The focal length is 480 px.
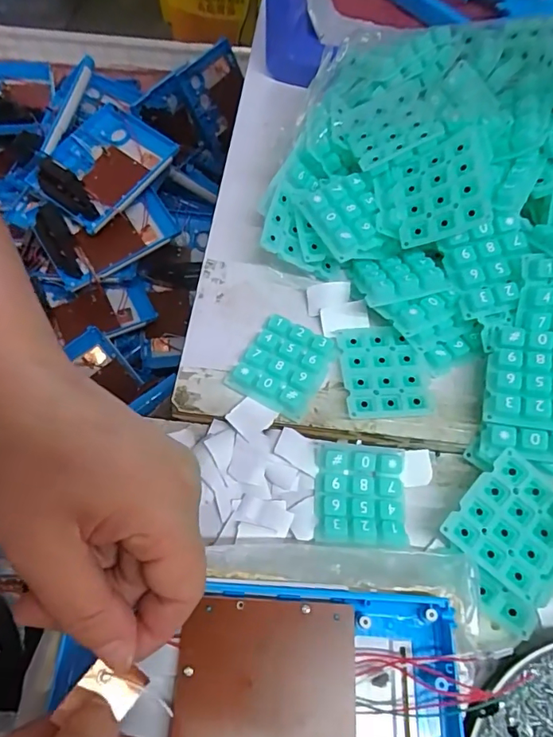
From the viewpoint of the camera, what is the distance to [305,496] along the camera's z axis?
0.885ft

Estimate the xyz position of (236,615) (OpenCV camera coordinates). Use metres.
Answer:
(-0.017, 0.107, 0.208)

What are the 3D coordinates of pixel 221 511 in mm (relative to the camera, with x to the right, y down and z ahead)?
(-30, 78, 264)

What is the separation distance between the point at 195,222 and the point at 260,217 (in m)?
0.437

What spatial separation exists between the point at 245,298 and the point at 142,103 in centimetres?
63.7

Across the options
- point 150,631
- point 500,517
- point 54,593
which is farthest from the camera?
point 500,517

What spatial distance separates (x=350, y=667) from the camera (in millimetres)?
200

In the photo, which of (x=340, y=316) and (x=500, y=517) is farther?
(x=340, y=316)

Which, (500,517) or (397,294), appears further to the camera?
(397,294)

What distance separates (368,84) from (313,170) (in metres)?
0.075

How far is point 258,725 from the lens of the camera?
19.0 cm

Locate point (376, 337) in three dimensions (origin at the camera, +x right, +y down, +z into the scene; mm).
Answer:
(61, -19, 297)

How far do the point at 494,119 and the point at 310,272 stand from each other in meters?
0.140

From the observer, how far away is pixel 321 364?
28.8cm

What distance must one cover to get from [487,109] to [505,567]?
0.261 metres

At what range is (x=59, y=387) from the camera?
0.181m

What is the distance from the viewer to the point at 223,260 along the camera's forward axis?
331 millimetres

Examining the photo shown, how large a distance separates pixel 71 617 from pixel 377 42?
1.272 feet

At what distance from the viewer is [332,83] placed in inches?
13.70

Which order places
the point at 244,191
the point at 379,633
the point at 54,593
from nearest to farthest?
the point at 54,593, the point at 379,633, the point at 244,191

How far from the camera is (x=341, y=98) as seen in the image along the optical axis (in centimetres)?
33.4

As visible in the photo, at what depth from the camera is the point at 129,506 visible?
16.2 centimetres
